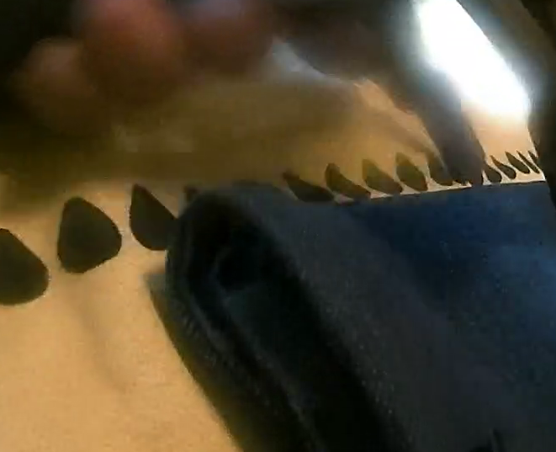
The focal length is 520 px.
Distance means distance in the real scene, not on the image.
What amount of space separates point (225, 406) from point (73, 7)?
9.7cm

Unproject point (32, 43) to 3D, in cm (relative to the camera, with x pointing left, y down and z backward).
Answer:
(5.8, -4.3, -10.4)

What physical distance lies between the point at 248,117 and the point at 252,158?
0.020m

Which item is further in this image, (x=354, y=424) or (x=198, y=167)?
(x=198, y=167)

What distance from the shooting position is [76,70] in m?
0.111

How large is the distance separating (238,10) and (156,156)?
0.188ft

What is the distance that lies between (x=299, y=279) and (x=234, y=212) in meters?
0.022

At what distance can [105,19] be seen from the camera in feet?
0.349

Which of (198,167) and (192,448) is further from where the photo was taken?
(198,167)

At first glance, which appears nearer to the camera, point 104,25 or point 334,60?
point 104,25

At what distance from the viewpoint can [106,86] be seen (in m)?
0.115

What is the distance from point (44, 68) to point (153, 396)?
0.259ft

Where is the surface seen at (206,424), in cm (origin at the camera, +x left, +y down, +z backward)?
(1.8, 4.3, -11.0)

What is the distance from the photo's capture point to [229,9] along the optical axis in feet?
0.381

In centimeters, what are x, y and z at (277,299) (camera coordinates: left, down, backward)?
(0.0, 1.6, -11.4)

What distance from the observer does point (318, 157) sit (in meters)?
0.192

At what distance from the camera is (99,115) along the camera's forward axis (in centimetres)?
12.2

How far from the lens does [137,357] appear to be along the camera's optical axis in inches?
4.63

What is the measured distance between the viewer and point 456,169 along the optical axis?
0.236m

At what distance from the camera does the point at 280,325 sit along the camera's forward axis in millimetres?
112

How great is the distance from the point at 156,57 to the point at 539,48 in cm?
9.2
